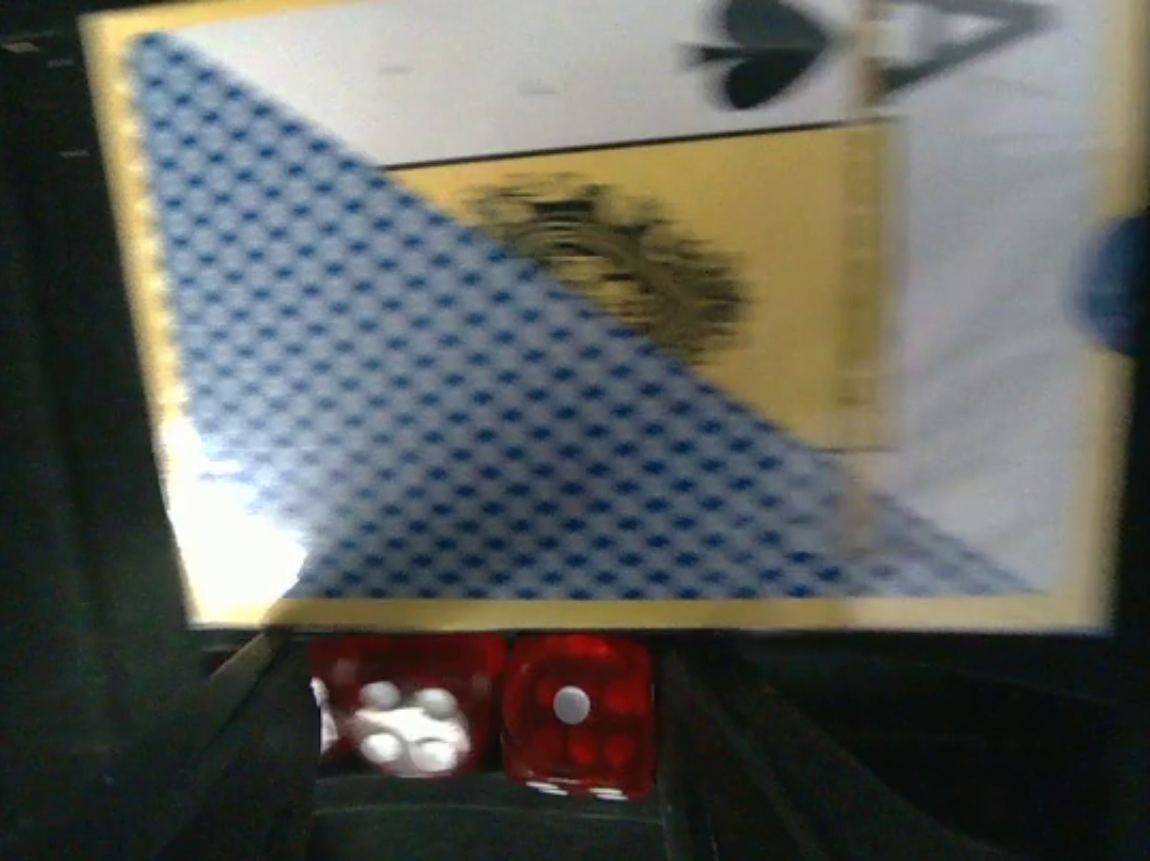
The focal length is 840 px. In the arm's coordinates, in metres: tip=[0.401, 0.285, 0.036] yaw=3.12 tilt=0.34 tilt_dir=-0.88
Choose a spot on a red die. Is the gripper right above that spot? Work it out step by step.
Red die: pixel (582, 691)
Going straight down, the gripper lands at: (485, 671)
Gap right in the image ≈ 0.011 m
Gap up in the image ≈ -0.002 m
Image right, in the arm's axes = (cos(yaw), sin(yaw)) = (cos(3.12), sin(3.12)) = (-1.000, 0.022)
Image up, in the arm's axes = (-sin(yaw), cos(yaw)) = (-0.022, -1.000)
Move = gap right × image right + gap up × image up = 0.011 × (-1.000, 0.022) + (-0.002) × (-0.022, -1.000) = (-0.011, 0.002) m
Goal = tip + move = (0.401, 0.285) + (-0.011, 0.002) = (0.390, 0.287) m
Distance to move = √((-0.011)² + 0.002²) = 0.011 m
Lined up (within 0.02 m)? 0.011 < 0.02, so yes
